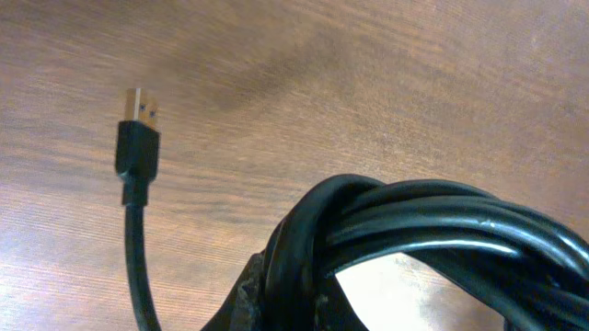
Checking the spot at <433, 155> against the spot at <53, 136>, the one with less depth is the spot at <53, 136>.
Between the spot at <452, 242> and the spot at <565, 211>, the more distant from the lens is the spot at <565, 211>.
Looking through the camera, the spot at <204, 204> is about 8.8 inches away.
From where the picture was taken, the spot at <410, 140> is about 10.2 inches away.
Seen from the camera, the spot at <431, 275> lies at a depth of 10.6 inches.
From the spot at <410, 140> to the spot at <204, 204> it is 7.1 inches.
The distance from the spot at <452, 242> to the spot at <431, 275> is 8.1 inches.
